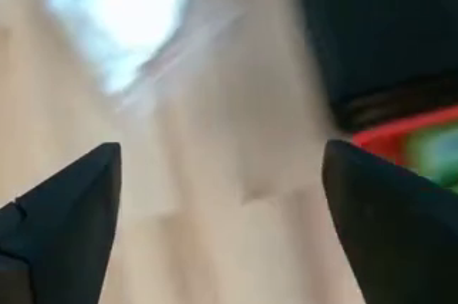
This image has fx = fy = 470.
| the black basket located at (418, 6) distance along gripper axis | 17.5cm |
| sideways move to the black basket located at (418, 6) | Right by 12.5cm |
